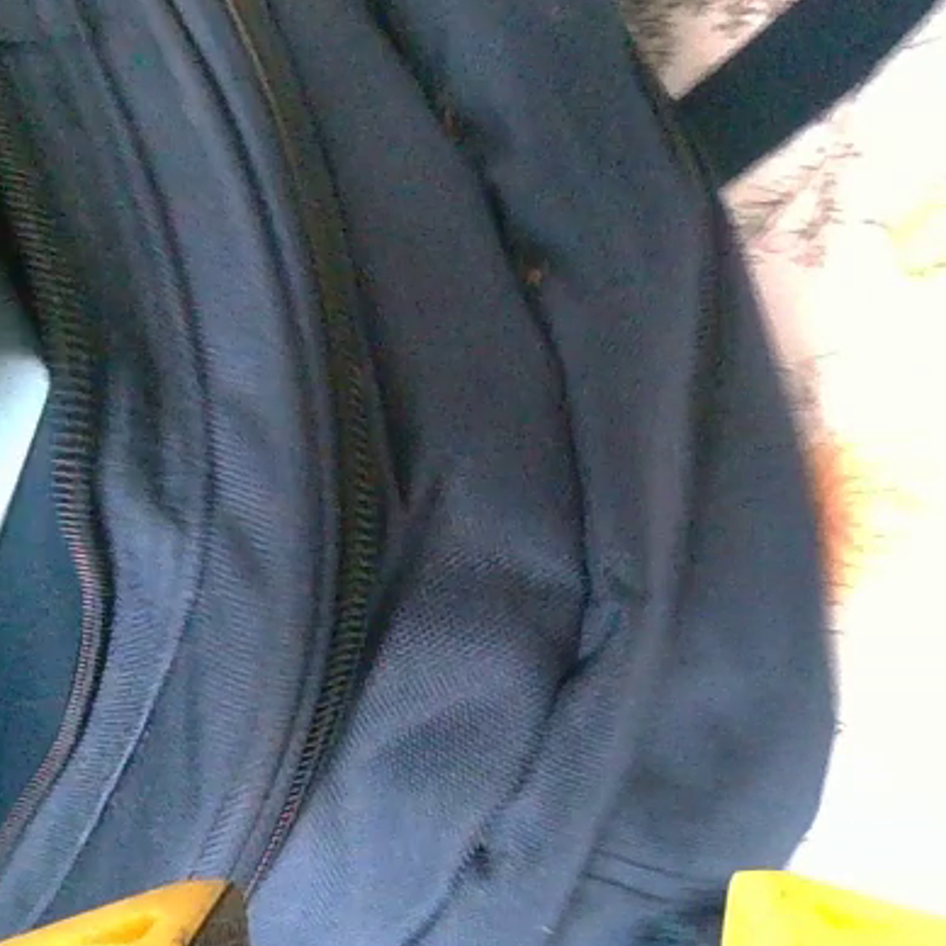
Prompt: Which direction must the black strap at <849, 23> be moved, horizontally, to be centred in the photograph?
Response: left

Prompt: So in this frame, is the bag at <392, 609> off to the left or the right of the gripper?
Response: left

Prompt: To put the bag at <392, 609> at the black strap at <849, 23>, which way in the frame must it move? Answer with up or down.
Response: up

